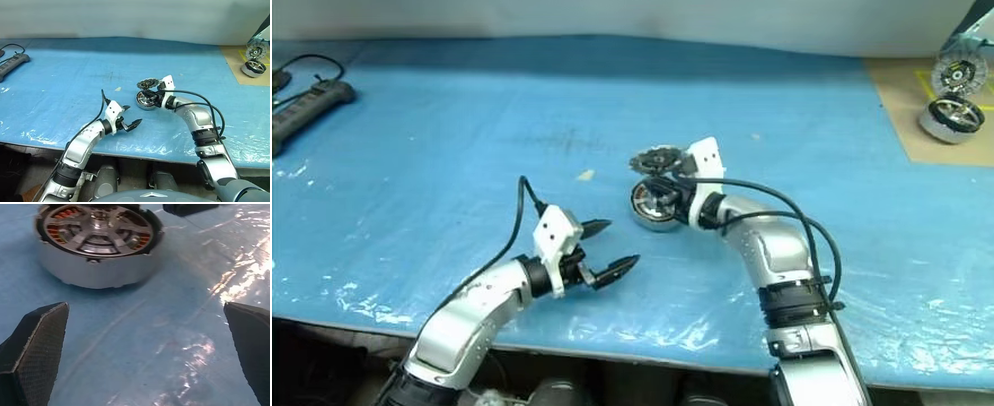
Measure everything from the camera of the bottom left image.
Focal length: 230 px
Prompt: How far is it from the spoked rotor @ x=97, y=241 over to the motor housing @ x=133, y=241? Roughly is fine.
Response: 1 in

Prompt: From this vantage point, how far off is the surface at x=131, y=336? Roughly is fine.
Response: 5 in

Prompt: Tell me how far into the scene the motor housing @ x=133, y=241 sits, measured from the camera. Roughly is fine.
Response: 6 in

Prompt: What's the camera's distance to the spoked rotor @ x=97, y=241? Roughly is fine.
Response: 6 in

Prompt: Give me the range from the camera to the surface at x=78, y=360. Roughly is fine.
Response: 5 in

